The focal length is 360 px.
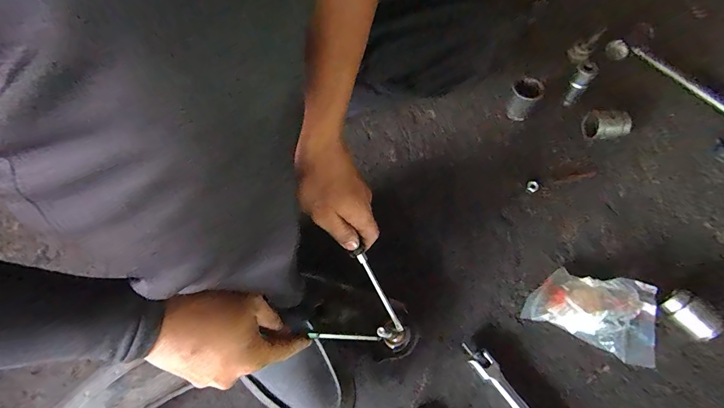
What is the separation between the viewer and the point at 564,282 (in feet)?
1.705

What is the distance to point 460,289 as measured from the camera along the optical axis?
539 millimetres

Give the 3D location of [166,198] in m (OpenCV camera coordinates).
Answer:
(-0.069, -0.002, 0.127)

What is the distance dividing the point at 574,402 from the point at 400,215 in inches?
13.57

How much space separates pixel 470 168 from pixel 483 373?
334mm

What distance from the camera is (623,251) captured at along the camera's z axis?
0.552 m

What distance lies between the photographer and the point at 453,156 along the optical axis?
0.655 meters

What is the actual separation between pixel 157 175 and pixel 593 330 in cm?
55.5

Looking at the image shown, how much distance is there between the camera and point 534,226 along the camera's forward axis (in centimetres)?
57.3

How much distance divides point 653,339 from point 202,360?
21.73 inches

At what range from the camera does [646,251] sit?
22.01 inches

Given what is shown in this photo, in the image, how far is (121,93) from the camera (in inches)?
3.53

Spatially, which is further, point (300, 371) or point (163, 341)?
point (300, 371)

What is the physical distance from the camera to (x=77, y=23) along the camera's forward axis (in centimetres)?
7.8

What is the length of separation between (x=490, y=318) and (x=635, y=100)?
66.0 centimetres

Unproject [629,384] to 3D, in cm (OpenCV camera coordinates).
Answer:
(34.6, 23.4, 46.5)

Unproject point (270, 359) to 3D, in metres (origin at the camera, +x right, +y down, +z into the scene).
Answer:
(-0.084, 0.142, 0.329)

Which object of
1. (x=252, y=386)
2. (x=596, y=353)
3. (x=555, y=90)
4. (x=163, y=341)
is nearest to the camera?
(x=163, y=341)

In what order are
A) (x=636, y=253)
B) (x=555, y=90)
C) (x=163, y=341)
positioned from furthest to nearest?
(x=555, y=90) > (x=636, y=253) > (x=163, y=341)

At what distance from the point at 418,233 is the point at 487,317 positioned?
0.535 ft

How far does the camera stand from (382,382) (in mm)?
475
